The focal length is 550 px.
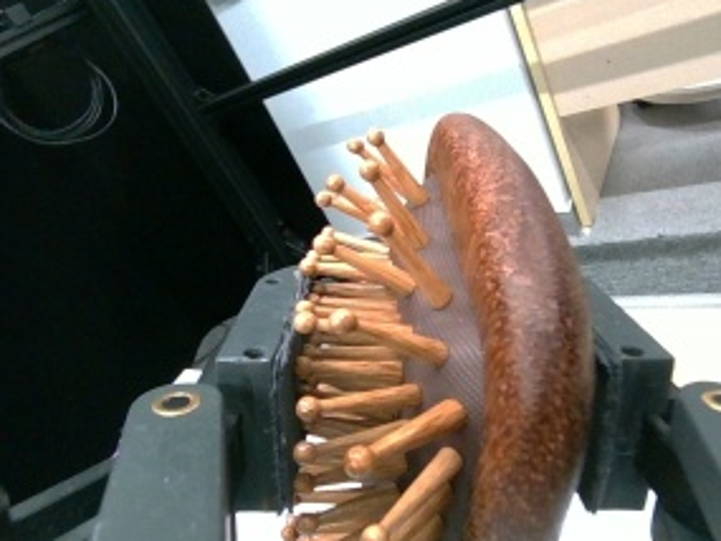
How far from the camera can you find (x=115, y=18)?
47.57 inches

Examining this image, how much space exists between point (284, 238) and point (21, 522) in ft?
4.715

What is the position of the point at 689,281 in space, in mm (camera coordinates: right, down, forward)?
(702, 24, 1150)

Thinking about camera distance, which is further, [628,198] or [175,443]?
[628,198]

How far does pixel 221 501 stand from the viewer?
0.060 metres

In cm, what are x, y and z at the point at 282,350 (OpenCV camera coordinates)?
(-1.3, 1.3, 8.9)

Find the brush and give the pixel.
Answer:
(471, 352)

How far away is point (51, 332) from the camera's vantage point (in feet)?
4.026

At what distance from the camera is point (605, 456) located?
0.281 ft

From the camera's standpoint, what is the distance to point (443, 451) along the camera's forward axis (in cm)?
8.5

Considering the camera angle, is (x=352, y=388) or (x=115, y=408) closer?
(x=352, y=388)

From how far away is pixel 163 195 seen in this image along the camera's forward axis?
4.637ft

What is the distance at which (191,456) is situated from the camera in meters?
0.067

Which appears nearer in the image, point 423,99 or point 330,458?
point 330,458

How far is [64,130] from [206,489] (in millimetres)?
1402

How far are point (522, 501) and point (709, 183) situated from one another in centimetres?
155.6

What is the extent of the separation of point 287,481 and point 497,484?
0.114 feet

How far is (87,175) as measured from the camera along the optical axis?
4.236 feet
